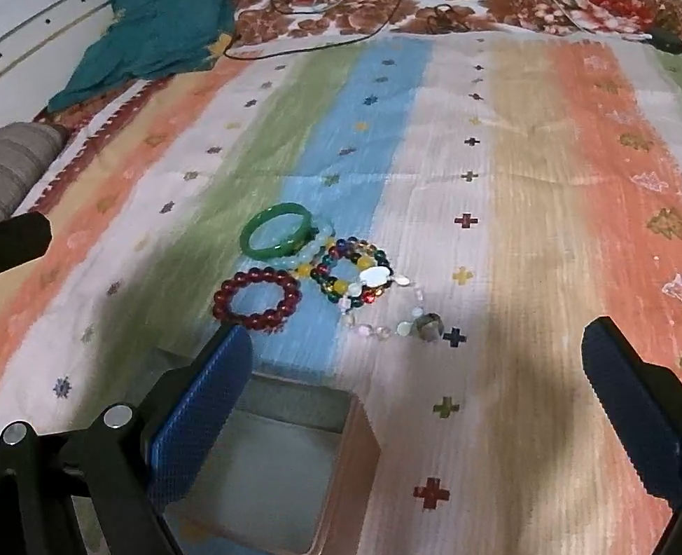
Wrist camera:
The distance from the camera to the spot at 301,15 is 0.82 m.
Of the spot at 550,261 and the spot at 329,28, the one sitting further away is the spot at 329,28.
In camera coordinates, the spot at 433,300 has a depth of 0.32 m.
